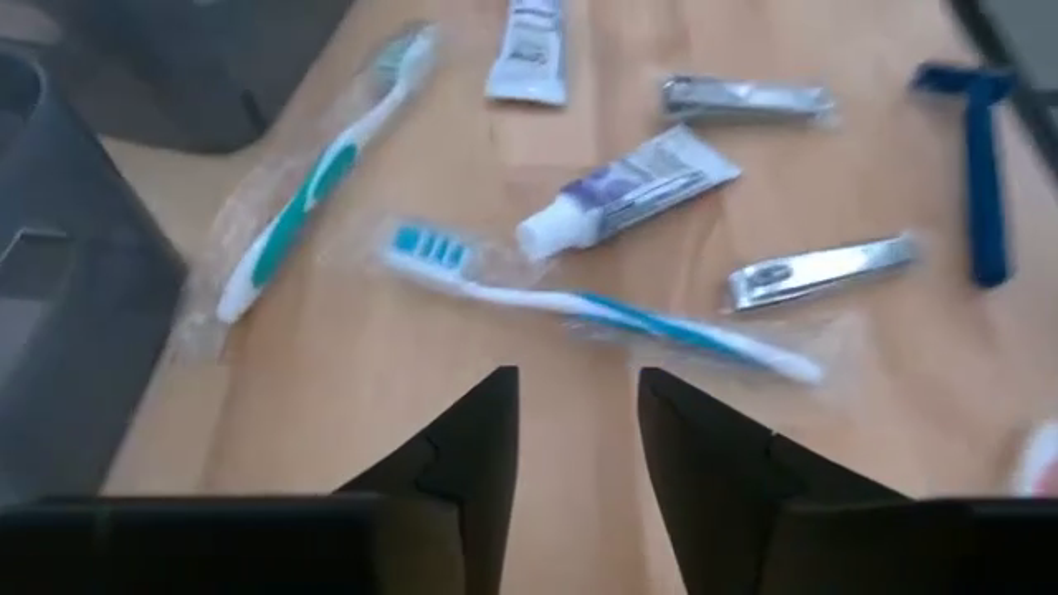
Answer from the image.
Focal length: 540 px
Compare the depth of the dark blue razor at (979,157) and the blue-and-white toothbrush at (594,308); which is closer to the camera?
the blue-and-white toothbrush
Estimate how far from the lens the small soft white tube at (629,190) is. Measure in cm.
approximately 20.3 cm
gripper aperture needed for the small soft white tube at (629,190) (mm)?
approximately 26 mm
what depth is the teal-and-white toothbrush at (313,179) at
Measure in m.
approximately 0.213 m
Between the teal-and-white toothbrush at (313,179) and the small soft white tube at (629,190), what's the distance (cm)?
approximately 12.5 cm
